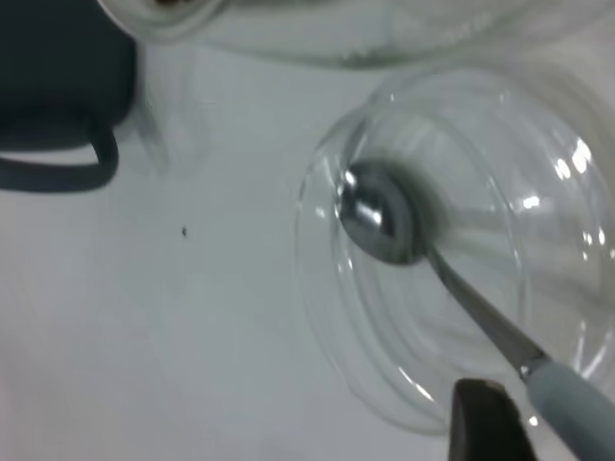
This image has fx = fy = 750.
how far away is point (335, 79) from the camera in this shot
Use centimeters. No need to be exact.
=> About 21 centimeters from the camera.
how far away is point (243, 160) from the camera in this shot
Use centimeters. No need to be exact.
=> About 25 centimeters from the camera.
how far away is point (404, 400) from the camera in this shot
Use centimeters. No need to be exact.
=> About 21 centimeters from the camera.
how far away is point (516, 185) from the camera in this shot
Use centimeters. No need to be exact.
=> About 16 centimeters from the camera.
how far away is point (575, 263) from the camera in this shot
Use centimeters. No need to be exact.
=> About 15 centimeters from the camera.
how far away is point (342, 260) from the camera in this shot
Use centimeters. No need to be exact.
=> About 22 centimeters from the camera.
